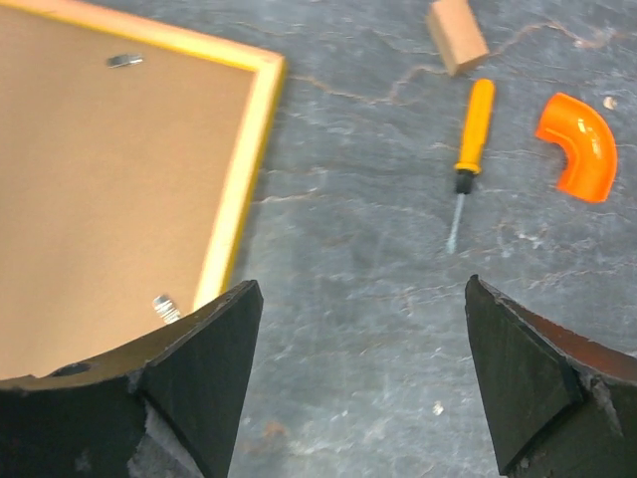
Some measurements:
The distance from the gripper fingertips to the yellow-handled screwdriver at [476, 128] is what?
From the end effector fingertips to the yellow-handled screwdriver it is 8.5 inches.
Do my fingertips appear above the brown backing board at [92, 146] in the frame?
No.
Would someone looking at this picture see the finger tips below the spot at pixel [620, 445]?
No.
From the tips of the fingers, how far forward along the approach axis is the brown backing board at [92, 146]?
The approach depth from the fingertips to the brown backing board is about 6.7 inches.
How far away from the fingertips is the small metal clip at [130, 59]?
The gap between the jaw tips and the small metal clip at [130, 59] is about 11.3 inches.
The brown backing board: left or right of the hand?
In this image, the brown backing board sits on the gripper's left.
